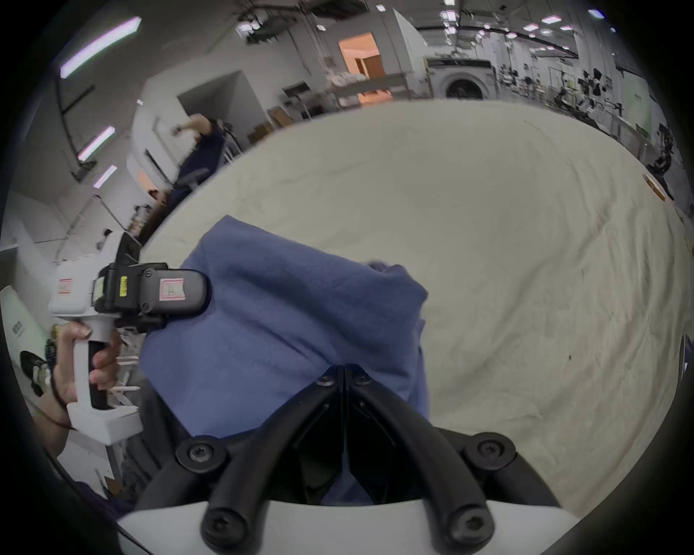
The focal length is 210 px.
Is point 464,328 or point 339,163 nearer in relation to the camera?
point 464,328

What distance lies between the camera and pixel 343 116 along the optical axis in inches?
26.31

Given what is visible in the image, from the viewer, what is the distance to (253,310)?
0.194 m

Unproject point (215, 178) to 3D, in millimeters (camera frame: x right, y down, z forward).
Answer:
(-578, -437, 715)

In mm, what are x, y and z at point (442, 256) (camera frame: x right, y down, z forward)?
(76, -17, 152)

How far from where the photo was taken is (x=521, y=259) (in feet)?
0.407

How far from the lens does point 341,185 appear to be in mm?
268

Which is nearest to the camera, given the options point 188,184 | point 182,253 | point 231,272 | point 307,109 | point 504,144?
point 231,272

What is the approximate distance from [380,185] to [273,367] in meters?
0.237

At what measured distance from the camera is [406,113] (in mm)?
466

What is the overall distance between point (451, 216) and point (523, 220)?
0.075 m

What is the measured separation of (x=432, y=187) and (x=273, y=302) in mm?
212

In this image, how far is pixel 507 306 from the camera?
0.111 m

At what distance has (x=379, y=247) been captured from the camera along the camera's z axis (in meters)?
0.178

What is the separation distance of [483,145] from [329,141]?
36.1 centimetres

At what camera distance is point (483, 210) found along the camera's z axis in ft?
0.538

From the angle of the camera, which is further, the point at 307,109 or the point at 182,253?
the point at 307,109

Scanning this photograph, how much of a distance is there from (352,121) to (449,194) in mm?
555

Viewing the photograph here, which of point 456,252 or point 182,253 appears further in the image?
point 182,253

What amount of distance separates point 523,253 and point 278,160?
0.561 m

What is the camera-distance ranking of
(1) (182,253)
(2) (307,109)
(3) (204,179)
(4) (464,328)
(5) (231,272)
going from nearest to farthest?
(4) (464,328) < (5) (231,272) < (1) (182,253) < (3) (204,179) < (2) (307,109)

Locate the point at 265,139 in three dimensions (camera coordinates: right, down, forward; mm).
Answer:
(-475, -807, 958)

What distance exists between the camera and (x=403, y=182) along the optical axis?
0.751ft
